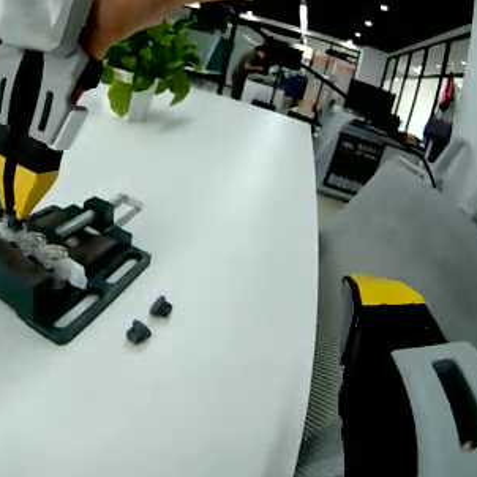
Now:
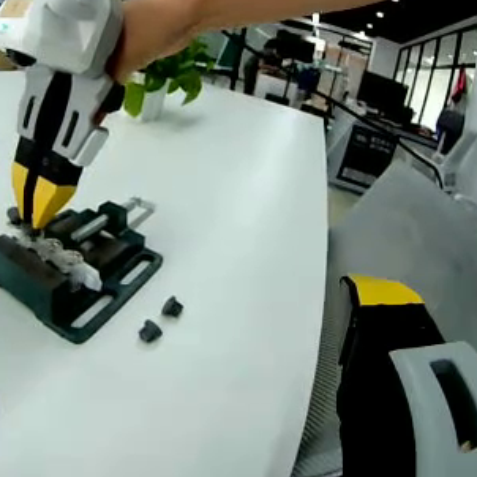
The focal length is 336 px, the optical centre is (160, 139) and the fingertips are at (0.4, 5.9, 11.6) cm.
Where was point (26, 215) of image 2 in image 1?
[8, 207]
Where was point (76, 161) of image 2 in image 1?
[55, 146]
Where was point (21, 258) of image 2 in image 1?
[3, 252]
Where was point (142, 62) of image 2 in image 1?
[121, 35]
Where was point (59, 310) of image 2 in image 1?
[41, 308]
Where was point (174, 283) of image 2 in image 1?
[163, 283]
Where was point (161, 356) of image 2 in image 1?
[150, 357]
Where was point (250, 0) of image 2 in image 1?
out of view
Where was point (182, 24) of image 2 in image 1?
out of view
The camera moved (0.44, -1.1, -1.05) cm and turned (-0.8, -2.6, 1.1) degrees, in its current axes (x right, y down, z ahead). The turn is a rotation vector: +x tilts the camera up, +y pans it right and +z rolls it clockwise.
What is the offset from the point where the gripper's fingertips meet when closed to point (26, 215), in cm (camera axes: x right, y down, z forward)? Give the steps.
Same point in image 1: (8, 207)
Lens distortion: too large to triangulate
Estimated depth ≈ 25.4 cm
Right of the camera ≈ -11.0 cm
Down from the camera ≈ 6.2 cm
From the fingertips = (right, down, depth) - fingertips = (-11.0, 6.2, 25.4) - (0.4, 5.9, 11.6) = (-11.4, 0.3, 13.8) cm
If I closed now, would that point be between the fingertips? no
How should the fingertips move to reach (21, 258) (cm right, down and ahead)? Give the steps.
Same point in image 1: (3, 252)
Lens distortion: large, but it mostly cancels out here
Without the rotation = (3, 252) rotated by (0.8, 2.6, -1.1) degrees = (24, 247)
Disparity in y = 247 - 258 = -11 px
Pixels from centre = 247 - 139 = 108 px
Depth = (focal length · move down - pixels from centre · move ahead) / disparity = (336 · (-1.1) - 108 · (-1.05)) / (-11) = (-369.6 - (-113.4)) / (-11) = -256.2 / (-11) = 23.3 cm
Right of the camera ≈ -10.9 cm
Down from the camera ≈ 9.3 cm
From the fingertips = (right, down, depth) - fingertips = (-10.9, 9.3, 23.3) - (0.4, 5.9, 11.6) = (-11.3, 3.4, 11.7) cm
If I closed now, would that point be between the fingertips? no
